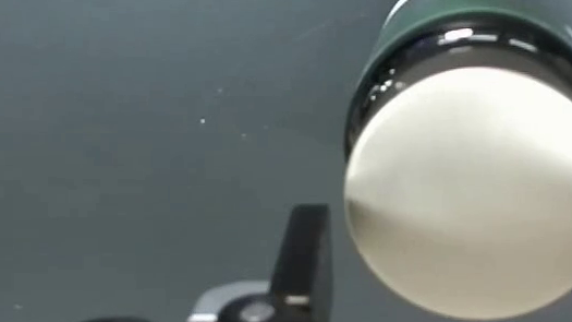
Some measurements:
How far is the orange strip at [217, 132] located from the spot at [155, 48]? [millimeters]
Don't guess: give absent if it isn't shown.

absent

